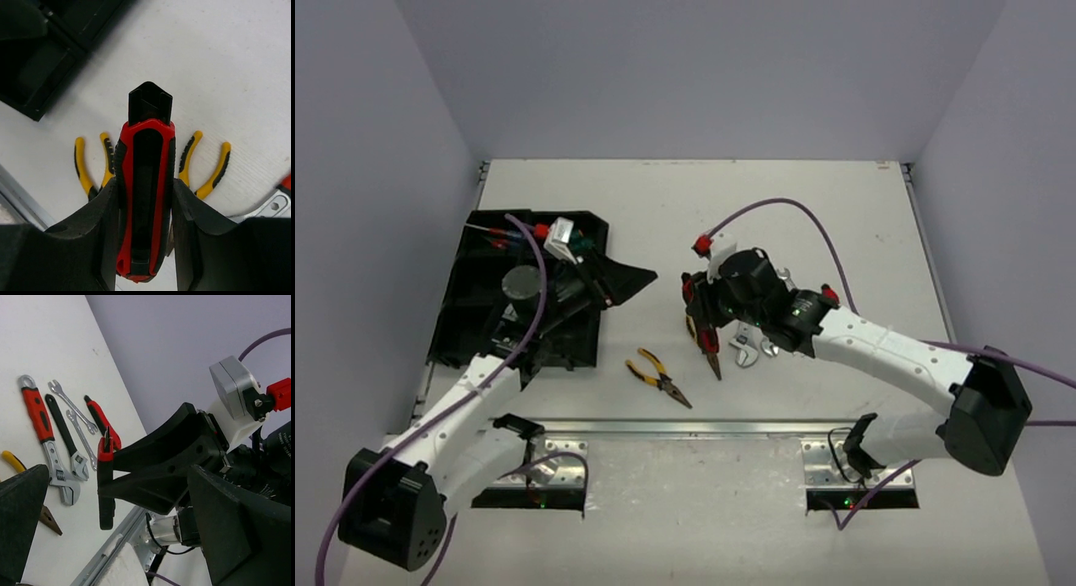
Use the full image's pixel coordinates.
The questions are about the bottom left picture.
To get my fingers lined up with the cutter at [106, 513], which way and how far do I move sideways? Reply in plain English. Measured sideways from the fingers, the position of the cutter at [106, 513] is 1.6 cm left.
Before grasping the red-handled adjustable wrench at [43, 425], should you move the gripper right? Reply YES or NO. NO
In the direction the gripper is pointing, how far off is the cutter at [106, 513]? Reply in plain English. The forward distance from the fingertips along the gripper's axis to the cutter at [106, 513] is 2.1 cm.
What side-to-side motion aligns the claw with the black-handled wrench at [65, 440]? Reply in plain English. Seen from the wrist camera, the black-handled wrench at [65, 440] is offset from the fingertips by 11.5 cm left.
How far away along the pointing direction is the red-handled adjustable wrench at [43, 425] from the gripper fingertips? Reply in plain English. Along the gripper's pointing direction, the red-handled adjustable wrench at [43, 425] lies ahead of the fingertips by 21.0 cm.
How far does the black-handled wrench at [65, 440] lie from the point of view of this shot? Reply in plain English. In this image, the depth of the black-handled wrench at [65, 440] is roughly 47.1 cm.
